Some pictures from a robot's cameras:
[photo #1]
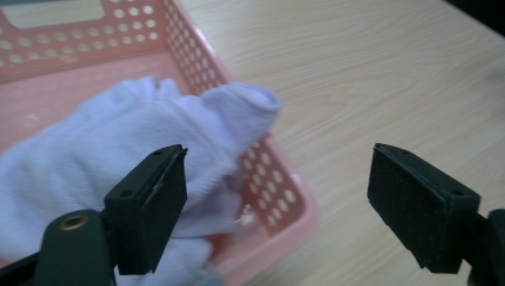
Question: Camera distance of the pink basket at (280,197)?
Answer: About 17.8 cm.

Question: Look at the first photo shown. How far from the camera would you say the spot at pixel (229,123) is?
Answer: About 17.8 cm.

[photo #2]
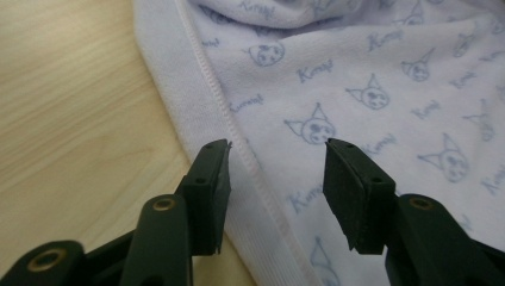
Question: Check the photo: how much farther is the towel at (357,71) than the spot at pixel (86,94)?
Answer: About 3.3 cm.

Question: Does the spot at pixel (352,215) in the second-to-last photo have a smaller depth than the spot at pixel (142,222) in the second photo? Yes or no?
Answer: No.

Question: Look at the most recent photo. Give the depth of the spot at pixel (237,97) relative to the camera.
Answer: About 13.6 cm.

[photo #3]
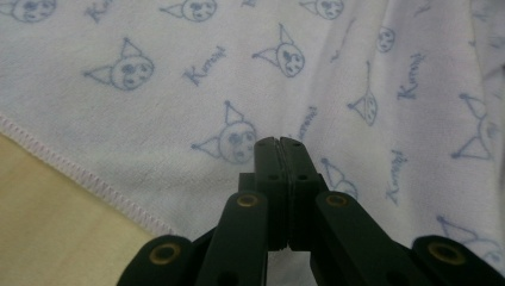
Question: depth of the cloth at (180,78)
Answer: About 12.7 cm.

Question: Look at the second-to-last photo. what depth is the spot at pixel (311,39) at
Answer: About 16.2 cm.

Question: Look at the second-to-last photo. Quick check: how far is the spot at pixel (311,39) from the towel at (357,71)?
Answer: About 3.9 cm.

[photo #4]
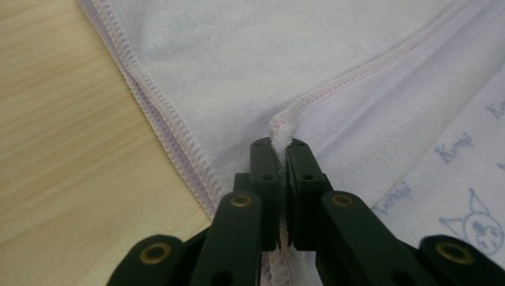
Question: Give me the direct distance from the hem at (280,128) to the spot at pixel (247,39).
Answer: About 7.0 cm.

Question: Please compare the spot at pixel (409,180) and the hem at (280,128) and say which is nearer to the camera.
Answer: The hem at (280,128).

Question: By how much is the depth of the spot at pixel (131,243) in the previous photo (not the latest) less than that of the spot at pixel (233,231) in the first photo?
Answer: 12.4 cm.

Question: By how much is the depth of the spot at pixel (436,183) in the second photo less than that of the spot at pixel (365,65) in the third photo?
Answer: 2.2 cm.

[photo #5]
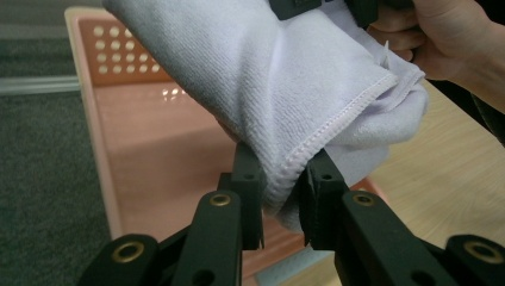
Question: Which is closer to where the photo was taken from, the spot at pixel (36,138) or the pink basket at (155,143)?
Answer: The pink basket at (155,143).

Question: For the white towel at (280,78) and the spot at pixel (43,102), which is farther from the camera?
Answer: The spot at pixel (43,102).

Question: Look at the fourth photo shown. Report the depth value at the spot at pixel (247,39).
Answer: About 15.2 cm.

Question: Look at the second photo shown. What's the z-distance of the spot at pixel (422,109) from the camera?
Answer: About 17.2 cm.

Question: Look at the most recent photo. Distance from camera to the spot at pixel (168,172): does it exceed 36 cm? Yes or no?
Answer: No.

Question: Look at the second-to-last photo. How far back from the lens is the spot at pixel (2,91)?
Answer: About 11.6 cm.

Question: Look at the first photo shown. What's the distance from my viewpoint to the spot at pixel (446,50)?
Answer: About 43.9 cm.

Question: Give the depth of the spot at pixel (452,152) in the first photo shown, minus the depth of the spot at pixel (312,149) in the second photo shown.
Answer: 17.3 cm.

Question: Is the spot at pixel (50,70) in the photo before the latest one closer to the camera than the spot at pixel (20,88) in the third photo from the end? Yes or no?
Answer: No.

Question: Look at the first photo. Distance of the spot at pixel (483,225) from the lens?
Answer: About 6.2 cm.

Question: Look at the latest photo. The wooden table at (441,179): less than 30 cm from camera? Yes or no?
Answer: No.

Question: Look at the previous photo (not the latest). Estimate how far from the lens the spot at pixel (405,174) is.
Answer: About 13.3 cm.

